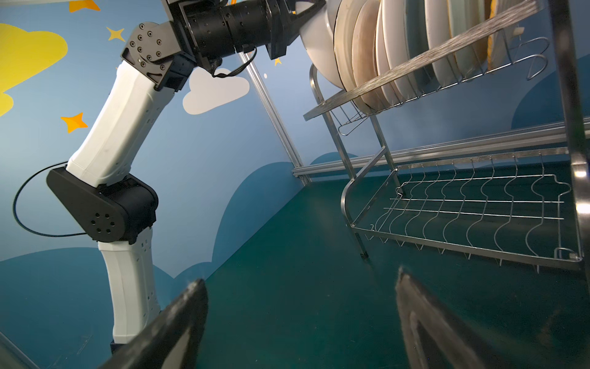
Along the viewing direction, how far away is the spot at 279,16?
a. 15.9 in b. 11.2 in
b. 11.2 in
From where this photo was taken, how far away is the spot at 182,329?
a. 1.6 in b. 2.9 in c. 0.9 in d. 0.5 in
b. 2.9 in
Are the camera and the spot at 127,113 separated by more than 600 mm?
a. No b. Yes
a. No
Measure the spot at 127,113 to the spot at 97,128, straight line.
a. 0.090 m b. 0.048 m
b. 0.048 m
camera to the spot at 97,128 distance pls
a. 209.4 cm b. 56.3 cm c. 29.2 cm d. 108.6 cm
c. 29.2 cm
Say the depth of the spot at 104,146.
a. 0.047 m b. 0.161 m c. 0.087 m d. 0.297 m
d. 0.297 m
